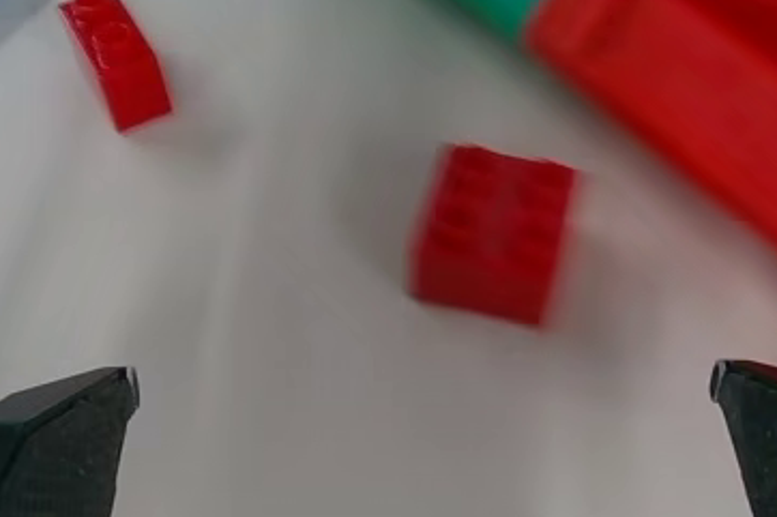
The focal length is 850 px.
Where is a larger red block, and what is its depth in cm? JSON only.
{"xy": [492, 232], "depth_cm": 18.5}
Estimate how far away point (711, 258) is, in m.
0.20
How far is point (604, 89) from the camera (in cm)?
19.3
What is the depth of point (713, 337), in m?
0.19
